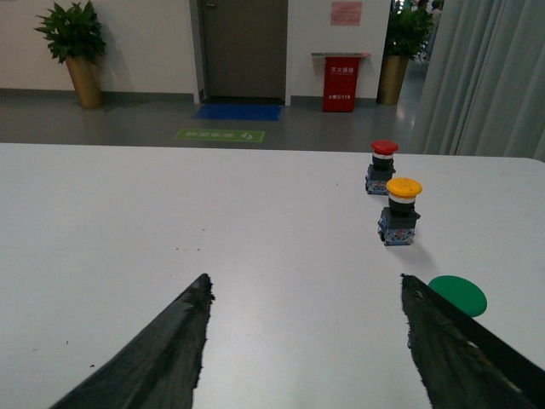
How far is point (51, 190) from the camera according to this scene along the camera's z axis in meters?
0.521

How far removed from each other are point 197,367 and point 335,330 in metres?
0.233

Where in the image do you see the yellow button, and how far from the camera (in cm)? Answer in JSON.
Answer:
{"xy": [402, 211], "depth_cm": 37.7}

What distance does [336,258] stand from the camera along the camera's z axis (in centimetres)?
38.3

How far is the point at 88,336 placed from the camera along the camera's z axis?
0.949 ft

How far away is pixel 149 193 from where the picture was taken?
1.678ft

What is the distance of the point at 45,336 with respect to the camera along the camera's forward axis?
0.289 m

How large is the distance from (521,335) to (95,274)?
413 mm

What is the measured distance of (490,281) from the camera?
13.93 inches

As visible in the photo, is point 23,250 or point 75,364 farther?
point 23,250

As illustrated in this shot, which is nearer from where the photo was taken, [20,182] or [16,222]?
[16,222]

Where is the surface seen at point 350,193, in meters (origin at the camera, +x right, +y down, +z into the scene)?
(0.116, -0.023, 0.512)

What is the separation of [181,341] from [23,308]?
1.077 ft

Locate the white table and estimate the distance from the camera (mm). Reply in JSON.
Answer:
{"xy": [255, 222], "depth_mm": 443}

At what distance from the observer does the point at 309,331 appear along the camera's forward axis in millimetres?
297

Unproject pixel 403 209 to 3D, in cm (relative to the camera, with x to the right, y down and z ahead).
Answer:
(14.4, 0.0, 37.5)

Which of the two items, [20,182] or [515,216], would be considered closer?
[515,216]

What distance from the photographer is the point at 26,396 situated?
0.246m

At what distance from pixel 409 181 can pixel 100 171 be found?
0.491m
